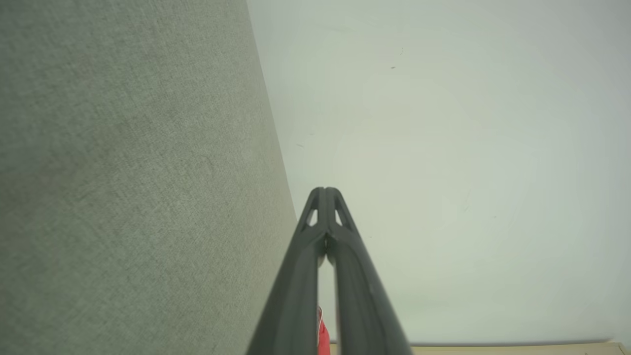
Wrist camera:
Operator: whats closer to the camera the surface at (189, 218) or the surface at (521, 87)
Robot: The surface at (189, 218).
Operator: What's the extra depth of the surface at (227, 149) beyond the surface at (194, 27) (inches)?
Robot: 2.0 inches.
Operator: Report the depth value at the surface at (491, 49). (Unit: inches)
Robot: 17.2 inches.
